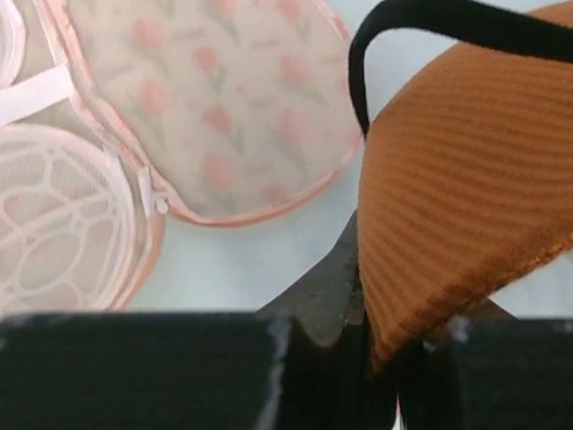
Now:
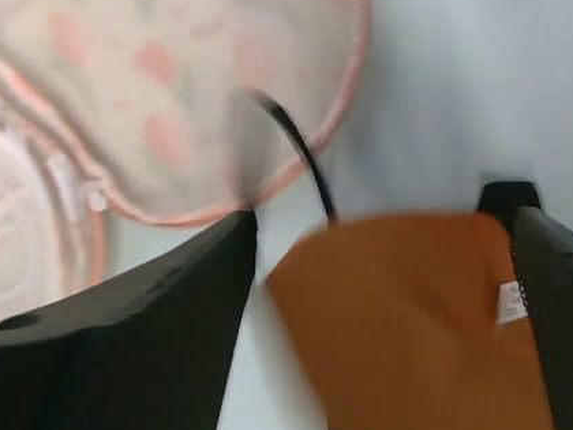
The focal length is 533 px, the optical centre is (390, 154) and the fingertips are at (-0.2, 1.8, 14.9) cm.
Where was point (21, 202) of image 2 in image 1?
[81, 208]
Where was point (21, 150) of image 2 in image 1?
[116, 163]
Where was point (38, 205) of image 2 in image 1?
[123, 203]
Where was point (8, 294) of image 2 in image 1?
[42, 289]
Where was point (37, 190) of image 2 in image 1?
[124, 192]
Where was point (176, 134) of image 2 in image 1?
[227, 166]
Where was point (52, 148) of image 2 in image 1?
[137, 165]
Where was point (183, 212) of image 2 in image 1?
[231, 215]
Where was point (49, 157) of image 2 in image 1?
[138, 170]
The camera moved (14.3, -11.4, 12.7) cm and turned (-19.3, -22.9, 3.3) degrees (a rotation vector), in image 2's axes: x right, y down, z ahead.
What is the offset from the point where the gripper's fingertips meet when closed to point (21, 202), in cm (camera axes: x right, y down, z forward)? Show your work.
In image 1: (81, 208)
Lens distortion: small
Without the rotation = (81, 208) rotated by (19.3, 22.9, -3.3) degrees = (319, 39)
Shift in x = 319 - 21 = 298 px
Pixels from centre = 319 - 390 = -71 px
Depth = (focal length * move right - pixels from centre * move ahead) / shift = (533 * 14.3 - (-71) * 12.7) / 298 = (7621.9 - (-901.7)) / 298 = 8523.6 / 298 = 28.6 cm
Right of the camera ≈ -20.1 cm
Down from the camera ≈ 2.6 cm
Offset = (right, down, depth) - fingertips = (-20.1, 2.6, 28.6) - (-0.2, 1.8, 14.9) = (-19.9, 0.8, 13.7) cm
Would the fingertips close on that exact spot? no
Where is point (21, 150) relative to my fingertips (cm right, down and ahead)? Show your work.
In image 1: (116, 163)
Lens distortion: small
Without the rotation = (116, 163) rotated by (19.3, 22.9, -3.3) degrees = (341, -6)
Shift in x = 341 - 21 = 320 px
Pixels from centre = 341 - 390 = -49 px
Depth = (focal length * move right - pixels from centre * move ahead) / shift = (533 * 14.3 - (-49) * 12.7) / 320 = (7621.9 - (-622.3)) / 320 = 8244.2 / 320 = 25.8 cm
Right of the camera ≈ -18.1 cm
Down from the camera ≈ -0.2 cm
Offset = (right, down, depth) - fingertips = (-18.1, -0.2, 25.8) - (-0.2, 1.8, 14.9) = (-17.9, -2.0, 10.9) cm
Would the fingertips close on that exact spot? no
